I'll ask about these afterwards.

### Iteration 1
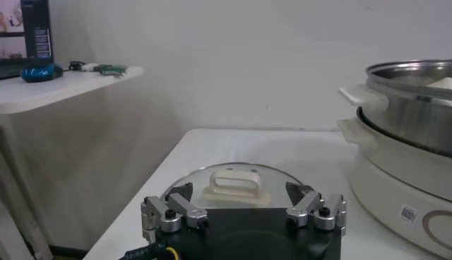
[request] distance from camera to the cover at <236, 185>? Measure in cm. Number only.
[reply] 39.2

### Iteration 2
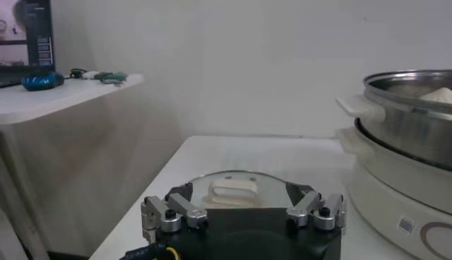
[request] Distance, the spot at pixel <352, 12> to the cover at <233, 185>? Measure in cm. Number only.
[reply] 51.1
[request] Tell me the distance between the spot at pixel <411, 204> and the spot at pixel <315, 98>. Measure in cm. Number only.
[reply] 40.9
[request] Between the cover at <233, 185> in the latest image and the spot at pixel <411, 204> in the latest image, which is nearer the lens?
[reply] spot at pixel <411, 204> in the latest image
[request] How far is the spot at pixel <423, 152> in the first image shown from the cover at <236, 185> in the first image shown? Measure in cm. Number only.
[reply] 25.5
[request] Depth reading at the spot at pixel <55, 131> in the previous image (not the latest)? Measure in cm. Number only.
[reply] 86.8
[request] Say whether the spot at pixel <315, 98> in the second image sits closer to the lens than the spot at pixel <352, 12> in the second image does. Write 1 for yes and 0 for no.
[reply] 0
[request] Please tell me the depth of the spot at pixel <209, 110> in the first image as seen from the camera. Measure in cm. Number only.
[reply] 73.3
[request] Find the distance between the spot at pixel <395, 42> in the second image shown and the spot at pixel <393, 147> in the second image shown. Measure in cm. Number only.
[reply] 41.2
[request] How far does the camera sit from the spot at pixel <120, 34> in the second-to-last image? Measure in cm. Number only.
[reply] 69.0
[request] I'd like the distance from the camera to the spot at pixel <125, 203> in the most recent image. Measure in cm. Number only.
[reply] 93.6
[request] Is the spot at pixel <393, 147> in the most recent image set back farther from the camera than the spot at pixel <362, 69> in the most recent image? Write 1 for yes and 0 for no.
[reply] 0
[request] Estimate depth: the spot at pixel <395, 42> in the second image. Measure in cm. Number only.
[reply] 56.8
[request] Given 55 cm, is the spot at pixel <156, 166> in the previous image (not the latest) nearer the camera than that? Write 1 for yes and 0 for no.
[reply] 0
